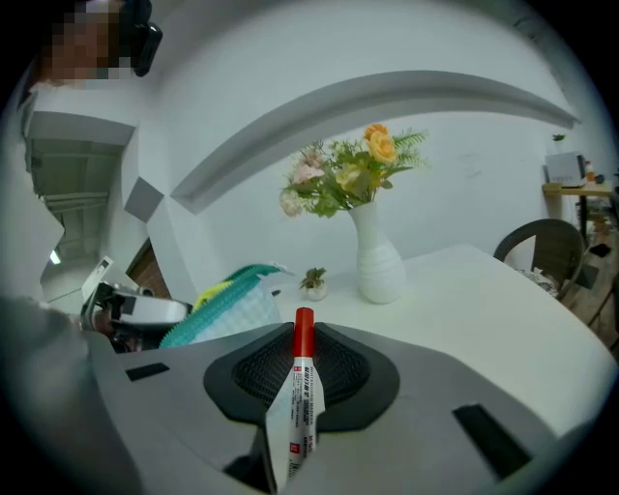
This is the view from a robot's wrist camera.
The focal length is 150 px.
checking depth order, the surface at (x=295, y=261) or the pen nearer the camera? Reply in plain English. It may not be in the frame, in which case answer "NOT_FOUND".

Between the surface at (x=295, y=261) and the pen, the one closer to the camera is the pen.

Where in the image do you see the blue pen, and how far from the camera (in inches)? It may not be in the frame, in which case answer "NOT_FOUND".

NOT_FOUND

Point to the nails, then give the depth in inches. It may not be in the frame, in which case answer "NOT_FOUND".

NOT_FOUND

